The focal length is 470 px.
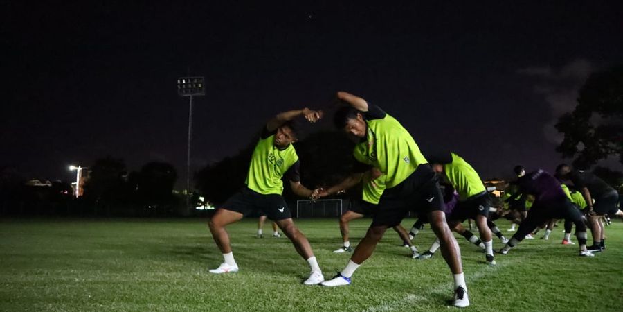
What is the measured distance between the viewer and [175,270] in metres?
7.30

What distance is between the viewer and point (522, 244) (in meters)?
12.7

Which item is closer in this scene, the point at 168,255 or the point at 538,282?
the point at 538,282

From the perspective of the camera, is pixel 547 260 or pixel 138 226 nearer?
pixel 547 260

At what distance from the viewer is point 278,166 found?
718cm

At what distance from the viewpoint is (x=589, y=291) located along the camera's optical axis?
5.64m

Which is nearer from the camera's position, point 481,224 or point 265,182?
point 265,182

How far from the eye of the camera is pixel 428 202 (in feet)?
17.6

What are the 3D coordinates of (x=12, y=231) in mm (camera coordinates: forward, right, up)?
(18078, -11590, -2934)

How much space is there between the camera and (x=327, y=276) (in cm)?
691

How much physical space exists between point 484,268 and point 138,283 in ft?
17.6

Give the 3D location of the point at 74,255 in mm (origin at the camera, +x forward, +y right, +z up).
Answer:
(9609, -4879, -2044)

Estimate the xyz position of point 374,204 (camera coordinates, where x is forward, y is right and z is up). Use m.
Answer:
(10.23, 1.37, -1.05)

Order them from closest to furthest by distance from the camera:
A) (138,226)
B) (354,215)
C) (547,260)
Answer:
1. (547,260)
2. (354,215)
3. (138,226)

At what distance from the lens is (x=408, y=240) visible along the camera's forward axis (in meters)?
10.2

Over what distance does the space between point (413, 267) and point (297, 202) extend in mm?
44904

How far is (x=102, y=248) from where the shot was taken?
445 inches

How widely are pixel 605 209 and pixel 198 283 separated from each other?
980 cm

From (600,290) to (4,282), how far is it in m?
7.64

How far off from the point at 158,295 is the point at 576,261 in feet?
24.5

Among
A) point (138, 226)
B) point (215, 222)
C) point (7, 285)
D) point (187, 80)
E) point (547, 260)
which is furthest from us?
point (187, 80)

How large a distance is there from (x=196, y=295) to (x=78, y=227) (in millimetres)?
20982

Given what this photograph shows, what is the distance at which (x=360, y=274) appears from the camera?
679 centimetres
